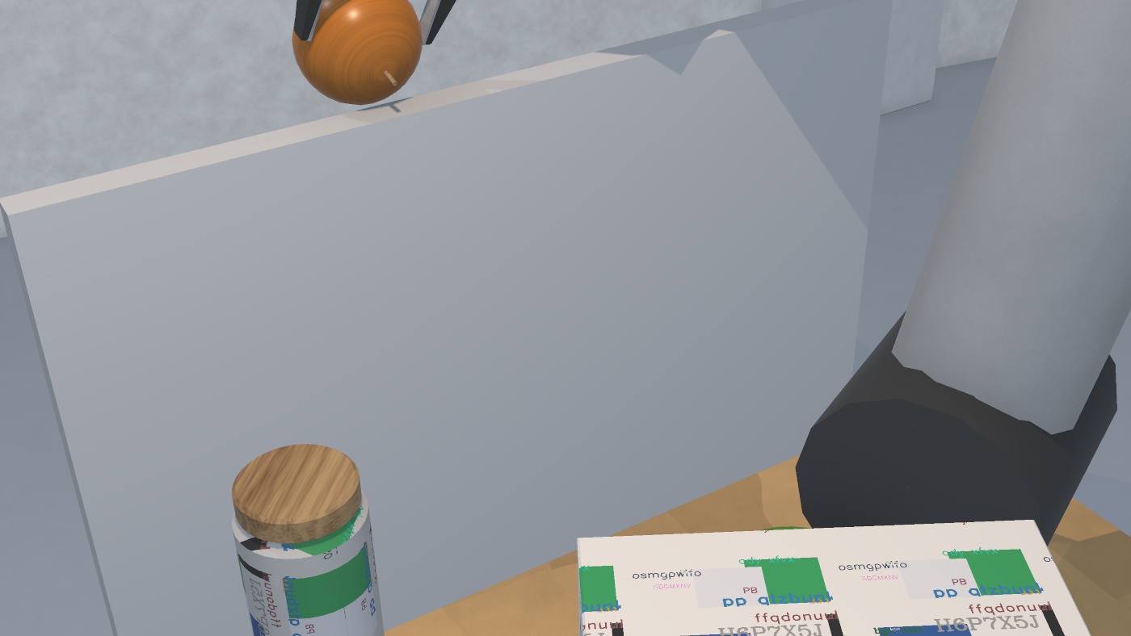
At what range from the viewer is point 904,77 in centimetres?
345.8

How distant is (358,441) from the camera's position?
0.801m

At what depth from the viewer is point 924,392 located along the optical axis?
0.575 meters

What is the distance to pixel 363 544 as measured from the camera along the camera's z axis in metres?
0.647

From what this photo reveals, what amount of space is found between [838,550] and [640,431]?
1.496 feet

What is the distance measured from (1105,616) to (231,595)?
0.488 metres

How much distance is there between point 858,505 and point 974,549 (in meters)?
0.141

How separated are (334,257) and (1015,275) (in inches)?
14.04

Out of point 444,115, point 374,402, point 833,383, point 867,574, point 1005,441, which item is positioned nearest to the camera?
point 867,574

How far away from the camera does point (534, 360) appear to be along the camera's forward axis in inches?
33.29

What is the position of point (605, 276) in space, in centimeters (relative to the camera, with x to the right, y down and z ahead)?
(2.4, -2.5, 84.5)

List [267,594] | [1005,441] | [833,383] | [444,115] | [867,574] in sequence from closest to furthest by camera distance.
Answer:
[867,574] < [1005,441] < [267,594] < [444,115] < [833,383]

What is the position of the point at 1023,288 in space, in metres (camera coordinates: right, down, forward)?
(0.177, -0.011, 0.537)

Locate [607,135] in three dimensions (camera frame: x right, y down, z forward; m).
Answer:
(0.024, -0.105, 0.797)

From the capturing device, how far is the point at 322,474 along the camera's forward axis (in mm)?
642

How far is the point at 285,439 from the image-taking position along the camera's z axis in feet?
2.538

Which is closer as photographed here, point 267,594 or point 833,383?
point 267,594

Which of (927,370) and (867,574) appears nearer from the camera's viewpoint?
(867,574)

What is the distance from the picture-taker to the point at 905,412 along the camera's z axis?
574 mm

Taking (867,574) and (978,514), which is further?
(978,514)

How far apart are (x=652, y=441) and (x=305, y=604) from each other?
34.9 centimetres

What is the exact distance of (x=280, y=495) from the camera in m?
0.630

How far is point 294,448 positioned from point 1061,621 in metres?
0.361
